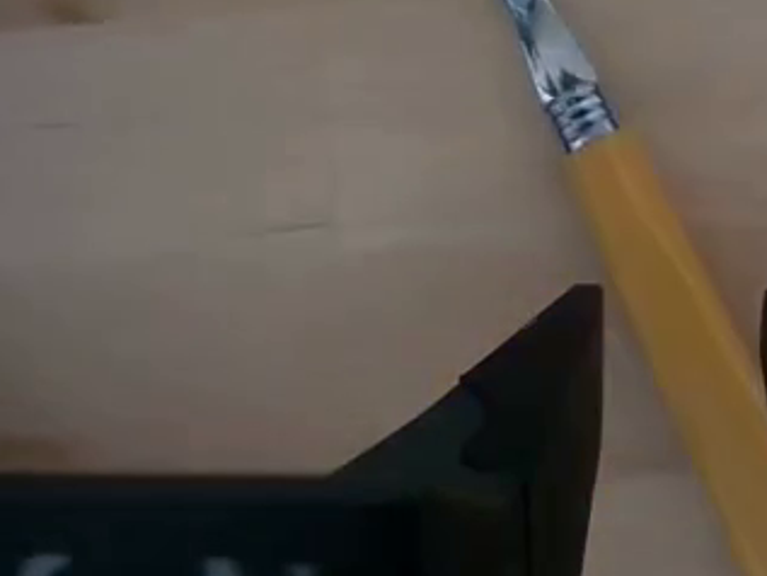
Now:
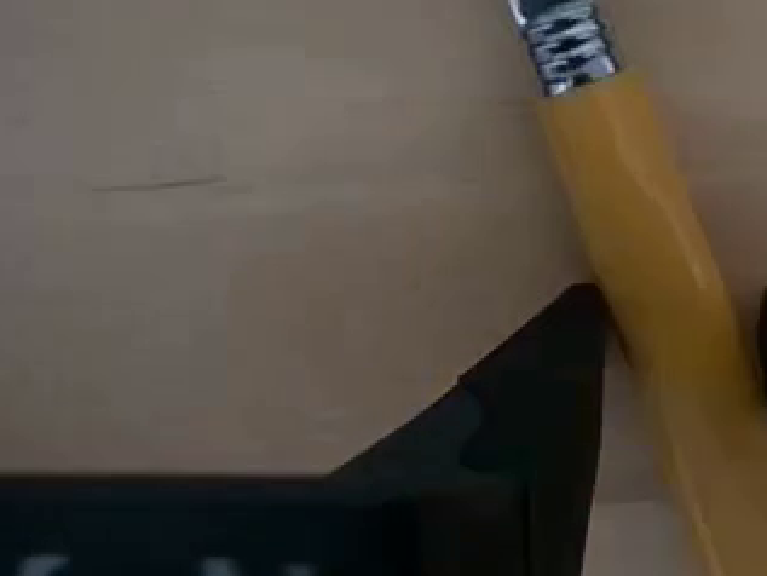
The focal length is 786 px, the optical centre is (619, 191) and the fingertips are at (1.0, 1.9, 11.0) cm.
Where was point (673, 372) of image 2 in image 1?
[679, 372]
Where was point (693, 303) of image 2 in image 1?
[694, 313]
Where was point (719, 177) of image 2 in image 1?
[711, 216]
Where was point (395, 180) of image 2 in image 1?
[463, 223]
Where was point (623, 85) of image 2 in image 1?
[622, 141]
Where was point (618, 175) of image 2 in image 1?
[626, 215]
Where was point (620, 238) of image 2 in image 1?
[630, 262]
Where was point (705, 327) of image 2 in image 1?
[706, 333]
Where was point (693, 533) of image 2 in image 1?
[713, 508]
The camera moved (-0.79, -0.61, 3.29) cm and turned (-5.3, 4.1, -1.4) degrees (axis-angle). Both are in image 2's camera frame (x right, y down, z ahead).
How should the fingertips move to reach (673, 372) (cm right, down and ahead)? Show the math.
In image 1: (679, 372)
Lens distortion: small
Without the rotation = (679, 372) rotated by (5.3, -4.1, 1.4) degrees = (619, 297)
Parallax in y = 297 - 372 = -75 px
Pixels from centre = 297 - 191 = 106 px
Depth = (focal length * move down - pixels from centre * move ahead) / parallax = (786 * (-0.61) - 106 * 3.29) / (-75) = (-479.46 - 348.74) / (-75) = -828.2 / (-75) = 11.0 cm
Right of the camera = (x - centre x) * depth / focal length = (673 - 619) * 11.0 / 786 = 0.8 cm
Down from the camera = (y - centre y) * depth / focal length = (372 - 191) * 11.0 / 786 = 2.5 cm
From the fingertips = (right, down, depth) - fingertips = (0.8, 2.5, 11.0) - (1.0, 1.9, 11.0) = (-0.2, 0.6, 0.0) cm
Between the fingers? yes
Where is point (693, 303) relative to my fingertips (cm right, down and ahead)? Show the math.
In image 1: (694, 313)
Lens distortion: small
Without the rotation = (694, 313) rotated by (5.3, -4.1, 1.4) degrees = (635, 240)
Parallax in y = 240 - 303 = -63 px
Pixels from centre = 240 - 191 = 49 px
Depth = (focal length * move down - pixels from centre * move ahead) / parallax = (786 * (-0.61) - 49 * 3.29) / (-63) = (-479.46 - 161.21) / (-63) = -640.67 / (-63) = 10.2 cm
Right of the camera = (x - centre x) * depth / focal length = (693 - 619) * 10.2 / 786 = 1.0 cm
Down from the camera = (y - centre y) * depth / focal length = (303 - 191) * 10.2 / 786 = 1.5 cm
From the fingertips = (right, down, depth) - fingertips = (1.0, 1.5, 10.2) - (1.0, 1.9, 11.0) = (0.0, -0.4, -0.8) cm
Between the fingers? yes
